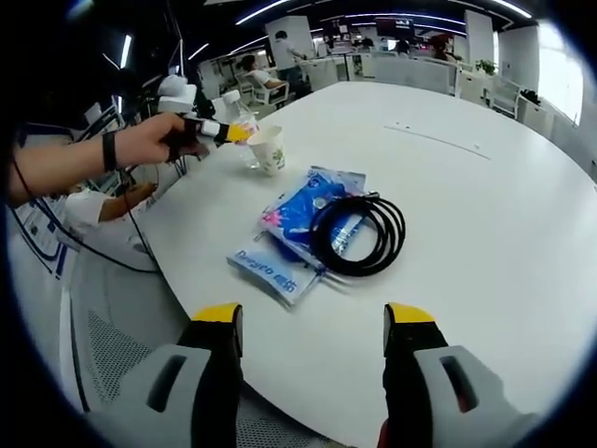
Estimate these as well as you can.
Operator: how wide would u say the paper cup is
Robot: Looks like 5.2 cm.
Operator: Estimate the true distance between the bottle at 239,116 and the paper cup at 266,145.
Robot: Estimated: 8.9 cm.
